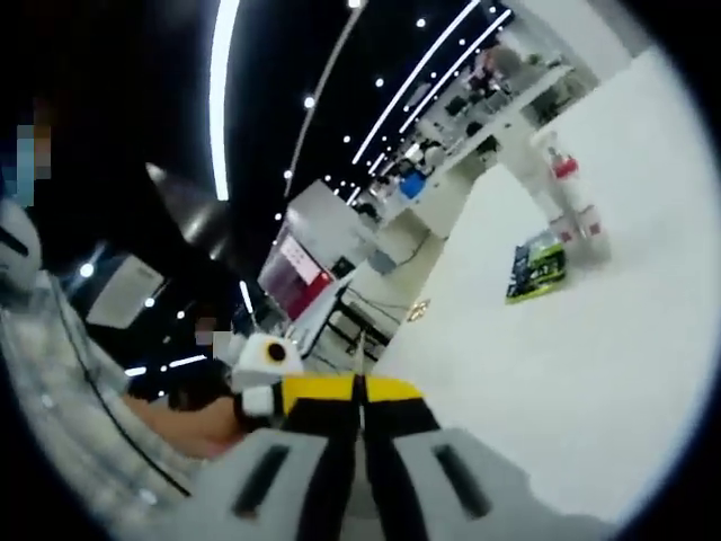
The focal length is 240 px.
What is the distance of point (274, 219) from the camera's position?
16.473 feet

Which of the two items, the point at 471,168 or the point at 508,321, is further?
the point at 471,168

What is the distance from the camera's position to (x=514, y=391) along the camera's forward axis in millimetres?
199

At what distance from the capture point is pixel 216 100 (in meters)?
1.246

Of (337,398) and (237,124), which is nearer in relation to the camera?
(337,398)

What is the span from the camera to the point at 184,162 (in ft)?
6.338

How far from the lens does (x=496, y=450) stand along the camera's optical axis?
0.515ft

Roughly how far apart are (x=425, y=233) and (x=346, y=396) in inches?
163.84

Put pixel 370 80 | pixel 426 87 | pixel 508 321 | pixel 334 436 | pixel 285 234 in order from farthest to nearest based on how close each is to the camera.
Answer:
pixel 426 87
pixel 370 80
pixel 285 234
pixel 508 321
pixel 334 436

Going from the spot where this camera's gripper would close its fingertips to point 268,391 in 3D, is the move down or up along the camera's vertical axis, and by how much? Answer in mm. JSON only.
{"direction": "down", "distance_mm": 45}

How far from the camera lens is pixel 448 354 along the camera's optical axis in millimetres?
359

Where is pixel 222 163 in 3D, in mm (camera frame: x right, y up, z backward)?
(-1447, 1093, -1980)

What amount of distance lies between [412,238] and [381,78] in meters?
3.074

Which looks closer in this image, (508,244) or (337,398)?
(337,398)

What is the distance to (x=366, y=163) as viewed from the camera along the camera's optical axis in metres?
5.508

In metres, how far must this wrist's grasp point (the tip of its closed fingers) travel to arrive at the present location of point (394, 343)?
0.456

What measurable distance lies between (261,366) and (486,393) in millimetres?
261

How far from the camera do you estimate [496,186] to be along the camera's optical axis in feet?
2.350

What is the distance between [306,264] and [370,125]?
541.0 cm

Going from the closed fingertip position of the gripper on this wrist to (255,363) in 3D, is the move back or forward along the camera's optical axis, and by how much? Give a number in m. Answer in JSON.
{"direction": "forward", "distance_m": 0.074}

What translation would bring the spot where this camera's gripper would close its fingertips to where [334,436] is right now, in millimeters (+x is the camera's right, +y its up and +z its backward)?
(-20, 2, 67)

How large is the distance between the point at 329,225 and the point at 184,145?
336.5 cm

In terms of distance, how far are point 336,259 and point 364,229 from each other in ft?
2.996

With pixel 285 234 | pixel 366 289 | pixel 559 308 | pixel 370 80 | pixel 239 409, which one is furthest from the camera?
pixel 370 80

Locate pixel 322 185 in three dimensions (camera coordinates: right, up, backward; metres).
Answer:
(-0.873, 1.893, -5.094)

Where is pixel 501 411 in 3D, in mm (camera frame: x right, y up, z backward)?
(157, -160, -193)

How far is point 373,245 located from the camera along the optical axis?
465.4 cm
